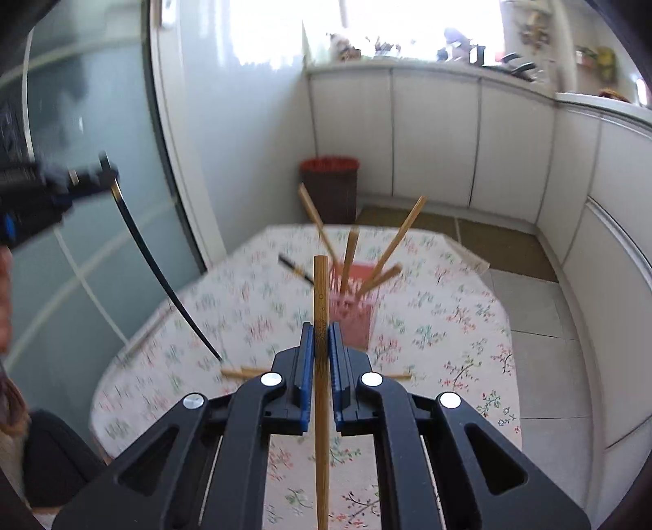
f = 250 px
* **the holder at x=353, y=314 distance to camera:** 30.2 cm
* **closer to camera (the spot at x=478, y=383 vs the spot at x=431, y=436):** the spot at x=431, y=436
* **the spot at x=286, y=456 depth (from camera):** 22.8 cm
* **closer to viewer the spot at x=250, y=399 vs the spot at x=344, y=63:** the spot at x=250, y=399
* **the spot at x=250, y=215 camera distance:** 84.9 cm
